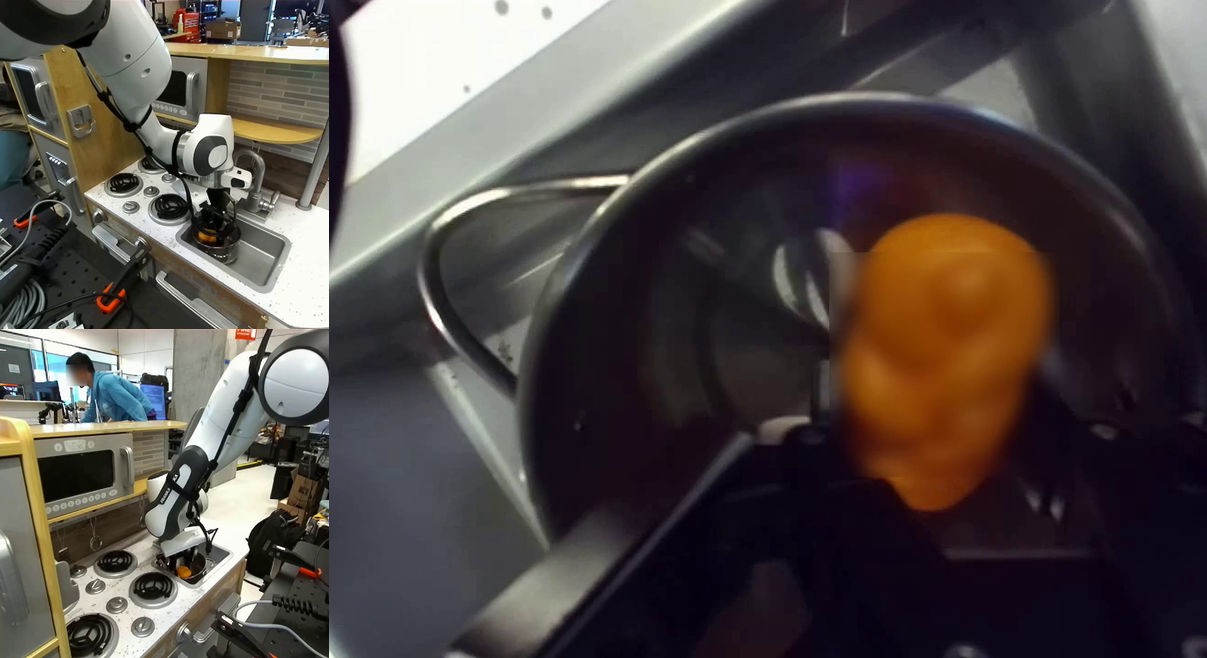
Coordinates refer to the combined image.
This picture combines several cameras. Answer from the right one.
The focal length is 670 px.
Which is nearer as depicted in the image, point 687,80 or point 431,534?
point 687,80

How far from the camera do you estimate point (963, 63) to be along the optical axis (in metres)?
0.157

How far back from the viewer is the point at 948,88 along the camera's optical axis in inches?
6.30

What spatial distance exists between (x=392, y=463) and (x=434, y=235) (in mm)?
108

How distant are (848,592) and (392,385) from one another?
0.186 meters

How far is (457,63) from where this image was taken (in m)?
0.133

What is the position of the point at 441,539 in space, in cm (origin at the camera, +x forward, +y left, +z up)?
(22.0, 10.3, -6.7)

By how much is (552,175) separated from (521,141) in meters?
0.014

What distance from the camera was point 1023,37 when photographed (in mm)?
146

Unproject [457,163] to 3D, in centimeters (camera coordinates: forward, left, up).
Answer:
(13.1, 5.8, 3.1)

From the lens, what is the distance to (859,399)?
0.443ft

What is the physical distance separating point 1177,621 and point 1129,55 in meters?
0.079

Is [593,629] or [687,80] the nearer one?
[593,629]

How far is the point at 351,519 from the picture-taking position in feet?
0.668

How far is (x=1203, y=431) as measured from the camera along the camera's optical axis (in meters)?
0.115

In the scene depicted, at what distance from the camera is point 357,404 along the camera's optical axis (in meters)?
0.211
